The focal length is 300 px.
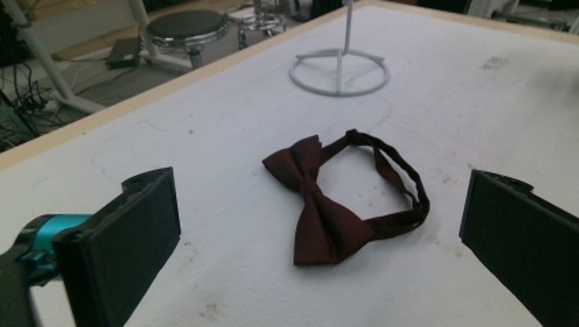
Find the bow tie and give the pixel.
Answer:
(328,205)

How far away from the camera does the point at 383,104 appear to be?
0.35m

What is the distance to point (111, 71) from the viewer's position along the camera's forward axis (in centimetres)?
197.3

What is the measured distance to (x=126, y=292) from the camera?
0.06 meters

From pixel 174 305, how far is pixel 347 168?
17.8cm

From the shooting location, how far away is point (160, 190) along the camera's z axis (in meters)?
0.08

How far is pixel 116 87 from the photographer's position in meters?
1.81

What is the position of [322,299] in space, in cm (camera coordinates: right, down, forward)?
(2.1, 8.8, 19.1)

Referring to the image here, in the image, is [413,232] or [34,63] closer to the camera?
[413,232]

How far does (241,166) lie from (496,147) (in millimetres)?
251

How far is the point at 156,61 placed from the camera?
1.95m

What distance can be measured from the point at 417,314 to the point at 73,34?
194.7 centimetres

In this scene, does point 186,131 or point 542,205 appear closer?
point 542,205

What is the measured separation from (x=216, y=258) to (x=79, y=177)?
0.17m

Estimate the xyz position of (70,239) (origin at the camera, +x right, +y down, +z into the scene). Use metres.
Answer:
(-0.040, 0.014, 0.053)

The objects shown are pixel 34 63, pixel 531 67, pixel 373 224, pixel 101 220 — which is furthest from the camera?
pixel 34 63

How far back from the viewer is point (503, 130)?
309 millimetres

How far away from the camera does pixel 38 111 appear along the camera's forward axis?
1623 mm
